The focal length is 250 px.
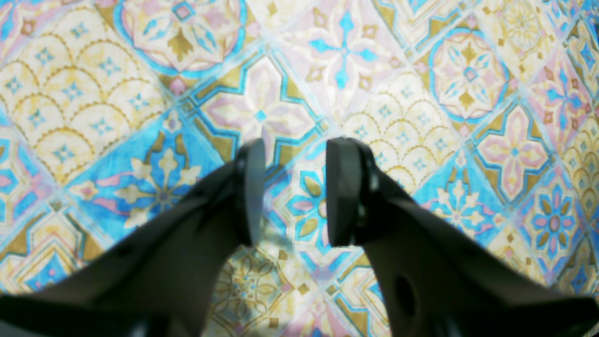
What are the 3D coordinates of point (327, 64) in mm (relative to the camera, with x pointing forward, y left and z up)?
(206, -19, 87)

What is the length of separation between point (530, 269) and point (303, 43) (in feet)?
0.999

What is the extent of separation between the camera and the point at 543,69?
25.7 centimetres

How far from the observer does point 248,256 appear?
0.190 metres

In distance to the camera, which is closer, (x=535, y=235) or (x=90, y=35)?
(x=90, y=35)

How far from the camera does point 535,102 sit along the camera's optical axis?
25.3 centimetres

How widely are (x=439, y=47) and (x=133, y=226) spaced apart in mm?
288

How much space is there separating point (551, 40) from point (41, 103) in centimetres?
44.9

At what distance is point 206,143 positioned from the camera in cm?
18.4

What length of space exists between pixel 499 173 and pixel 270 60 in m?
0.235

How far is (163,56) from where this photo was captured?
0.574ft

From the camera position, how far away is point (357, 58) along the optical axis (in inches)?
8.37

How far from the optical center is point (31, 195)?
16.0 centimetres

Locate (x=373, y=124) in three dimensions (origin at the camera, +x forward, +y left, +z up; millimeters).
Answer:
(215, -58, 40)

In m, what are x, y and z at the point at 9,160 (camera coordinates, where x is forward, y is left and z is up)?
(0.157, 0.187, 0.007)

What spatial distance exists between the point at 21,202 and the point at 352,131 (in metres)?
0.232

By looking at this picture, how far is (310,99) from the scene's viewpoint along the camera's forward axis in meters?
0.203

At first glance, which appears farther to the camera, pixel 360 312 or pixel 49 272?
pixel 360 312

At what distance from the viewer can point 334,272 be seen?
20.4 cm

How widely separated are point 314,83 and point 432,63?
11.3 centimetres

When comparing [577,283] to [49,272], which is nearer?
[49,272]
